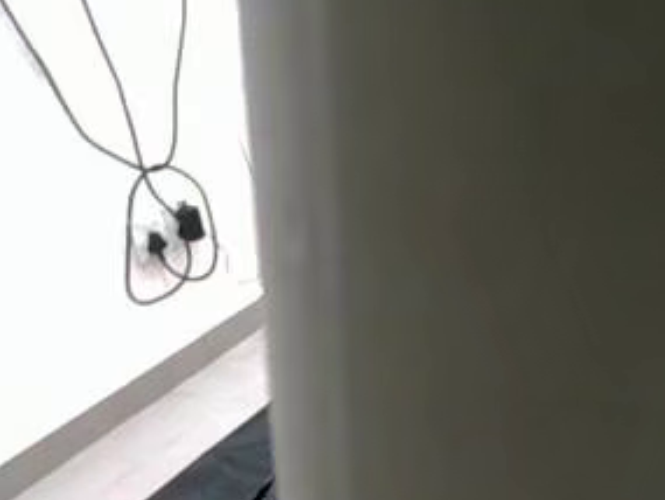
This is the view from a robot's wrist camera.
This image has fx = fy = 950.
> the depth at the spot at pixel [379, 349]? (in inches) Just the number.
1.9
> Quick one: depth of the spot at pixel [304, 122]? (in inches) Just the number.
1.9
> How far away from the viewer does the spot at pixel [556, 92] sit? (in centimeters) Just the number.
4.3
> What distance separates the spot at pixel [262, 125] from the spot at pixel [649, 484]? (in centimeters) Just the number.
2.7
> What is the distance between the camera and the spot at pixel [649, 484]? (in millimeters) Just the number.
45
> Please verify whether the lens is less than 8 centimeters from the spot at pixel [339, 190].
yes
